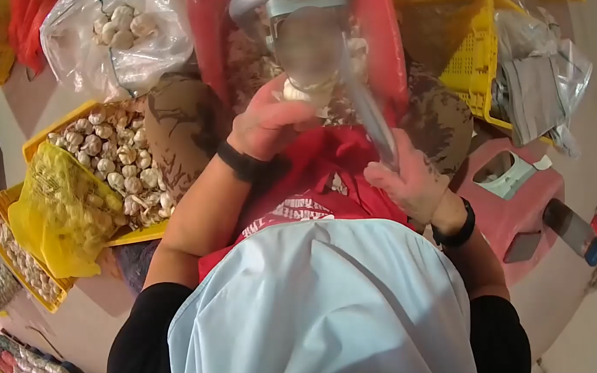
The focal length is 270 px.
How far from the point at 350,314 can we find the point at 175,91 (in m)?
0.313

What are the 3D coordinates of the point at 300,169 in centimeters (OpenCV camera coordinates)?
(0.4, -3.0, 48.2)

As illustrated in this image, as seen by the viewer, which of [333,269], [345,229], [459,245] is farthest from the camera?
[459,245]

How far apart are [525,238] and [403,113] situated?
45.4cm

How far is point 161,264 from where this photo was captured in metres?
0.288

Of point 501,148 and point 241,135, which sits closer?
point 241,135

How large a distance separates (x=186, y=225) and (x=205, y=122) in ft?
0.449

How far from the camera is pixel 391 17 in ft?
1.433

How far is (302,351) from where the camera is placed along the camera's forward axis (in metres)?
0.160

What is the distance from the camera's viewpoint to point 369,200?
47.8 centimetres

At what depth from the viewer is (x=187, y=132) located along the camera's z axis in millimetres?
314

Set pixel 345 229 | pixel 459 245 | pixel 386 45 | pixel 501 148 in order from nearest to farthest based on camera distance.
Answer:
pixel 345 229
pixel 459 245
pixel 386 45
pixel 501 148

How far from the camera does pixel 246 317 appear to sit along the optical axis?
15.2cm

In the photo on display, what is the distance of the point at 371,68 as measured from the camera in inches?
22.80

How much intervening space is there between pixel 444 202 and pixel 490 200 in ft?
1.389

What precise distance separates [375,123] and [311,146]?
8.81 inches

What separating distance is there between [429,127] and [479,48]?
38.1 centimetres

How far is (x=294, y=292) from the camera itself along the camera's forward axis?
18.5cm

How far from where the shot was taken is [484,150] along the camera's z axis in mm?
642

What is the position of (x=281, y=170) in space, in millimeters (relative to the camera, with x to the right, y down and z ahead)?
(-25, -23, 379)

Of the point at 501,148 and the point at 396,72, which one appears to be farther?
the point at 501,148

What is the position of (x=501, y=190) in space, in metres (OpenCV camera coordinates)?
(0.532, 0.023, 0.541)

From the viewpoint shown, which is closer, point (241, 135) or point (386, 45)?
point (241, 135)
